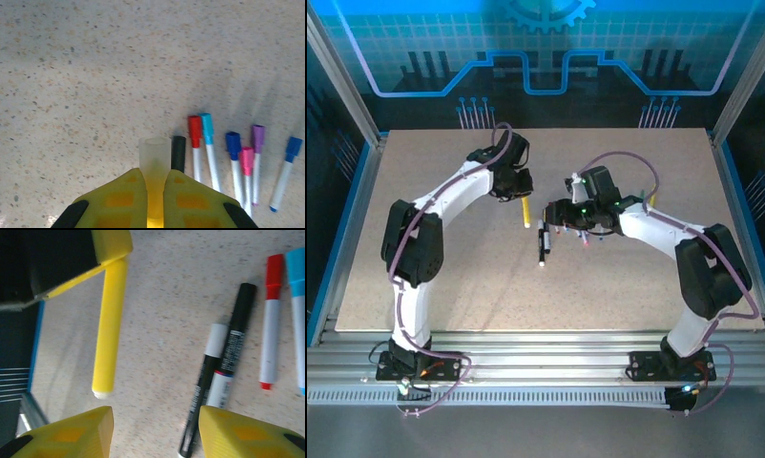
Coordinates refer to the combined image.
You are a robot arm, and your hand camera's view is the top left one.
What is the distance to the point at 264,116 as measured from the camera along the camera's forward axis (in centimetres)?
24.0

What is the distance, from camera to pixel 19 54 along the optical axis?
6.00 inches

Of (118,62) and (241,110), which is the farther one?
(241,110)

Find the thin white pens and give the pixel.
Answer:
[211,164]

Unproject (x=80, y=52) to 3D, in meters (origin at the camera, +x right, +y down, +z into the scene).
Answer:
(-0.065, -0.055, 0.166)

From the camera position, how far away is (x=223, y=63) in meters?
0.213

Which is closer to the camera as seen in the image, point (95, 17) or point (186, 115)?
point (95, 17)

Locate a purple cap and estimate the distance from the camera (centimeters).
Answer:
[258,137], 22.6 centimeters

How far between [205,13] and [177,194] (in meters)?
0.197

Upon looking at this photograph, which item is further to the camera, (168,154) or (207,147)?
(207,147)

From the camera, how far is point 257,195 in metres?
0.239

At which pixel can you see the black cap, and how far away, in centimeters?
[178,151], 19.3 centimeters

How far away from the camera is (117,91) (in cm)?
18.0

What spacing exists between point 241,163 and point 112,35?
0.210m

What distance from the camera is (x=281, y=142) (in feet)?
0.835

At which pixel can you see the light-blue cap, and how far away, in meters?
[206,124], 0.201 meters

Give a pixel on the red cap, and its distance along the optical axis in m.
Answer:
[194, 131], 0.198 m

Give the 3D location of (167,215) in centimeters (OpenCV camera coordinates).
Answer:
(0.5, 3.1, 5.5)

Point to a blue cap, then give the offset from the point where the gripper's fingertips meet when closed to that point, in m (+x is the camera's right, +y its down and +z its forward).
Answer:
[233,144], offset (0.093, 0.001, 0.122)

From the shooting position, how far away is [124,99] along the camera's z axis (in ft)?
0.600

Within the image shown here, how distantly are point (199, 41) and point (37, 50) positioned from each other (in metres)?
0.157

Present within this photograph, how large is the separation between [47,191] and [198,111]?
17.2 cm

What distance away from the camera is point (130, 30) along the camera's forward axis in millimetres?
178
